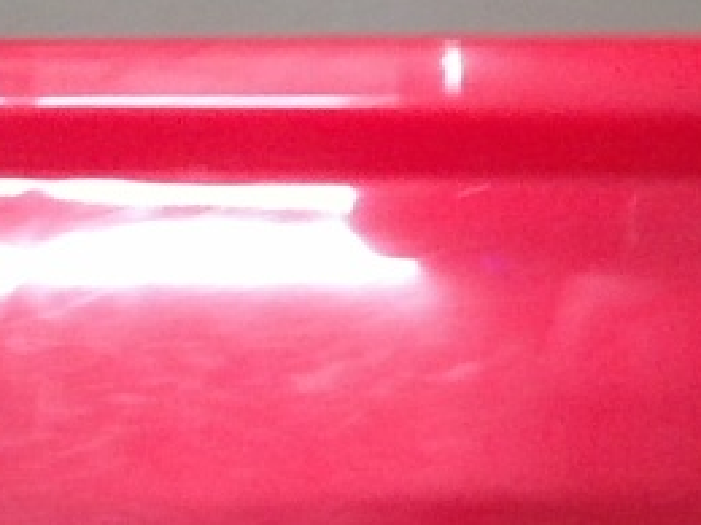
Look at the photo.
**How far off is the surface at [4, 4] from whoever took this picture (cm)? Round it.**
24 cm

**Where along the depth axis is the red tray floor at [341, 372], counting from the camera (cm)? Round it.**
22 cm

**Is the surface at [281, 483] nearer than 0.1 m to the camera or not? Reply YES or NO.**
NO

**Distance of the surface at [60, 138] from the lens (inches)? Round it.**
8 in

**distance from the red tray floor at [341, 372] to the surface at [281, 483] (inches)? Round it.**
1 in

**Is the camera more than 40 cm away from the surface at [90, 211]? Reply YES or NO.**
NO

